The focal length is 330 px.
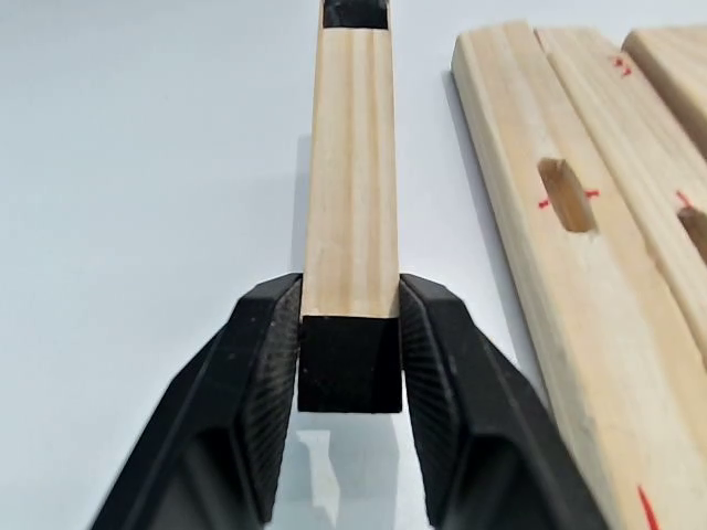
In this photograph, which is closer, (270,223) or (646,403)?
(646,403)

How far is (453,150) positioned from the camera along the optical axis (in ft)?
0.559

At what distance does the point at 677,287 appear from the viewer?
106mm

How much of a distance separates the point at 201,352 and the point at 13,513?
0.119m

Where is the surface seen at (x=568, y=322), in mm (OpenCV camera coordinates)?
(68, 15, 105)

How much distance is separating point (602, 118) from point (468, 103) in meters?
0.058

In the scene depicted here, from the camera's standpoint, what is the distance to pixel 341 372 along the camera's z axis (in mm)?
88

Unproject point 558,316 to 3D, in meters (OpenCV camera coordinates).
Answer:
(0.066, 0.014, 0.107)

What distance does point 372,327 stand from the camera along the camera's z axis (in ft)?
0.295

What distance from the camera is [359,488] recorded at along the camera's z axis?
0.105m

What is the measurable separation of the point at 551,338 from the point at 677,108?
0.428 ft

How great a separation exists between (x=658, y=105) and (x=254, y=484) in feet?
0.682

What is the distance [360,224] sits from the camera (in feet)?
0.331

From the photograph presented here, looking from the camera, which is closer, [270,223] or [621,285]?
[621,285]

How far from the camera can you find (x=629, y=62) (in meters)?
0.161

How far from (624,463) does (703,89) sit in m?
0.164

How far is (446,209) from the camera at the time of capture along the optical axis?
154mm

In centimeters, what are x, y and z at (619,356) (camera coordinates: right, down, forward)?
(7.9, 2.4, 10.0)

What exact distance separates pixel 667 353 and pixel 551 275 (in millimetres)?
38

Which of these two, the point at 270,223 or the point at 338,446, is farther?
the point at 270,223

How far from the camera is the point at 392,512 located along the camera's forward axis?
0.102 meters
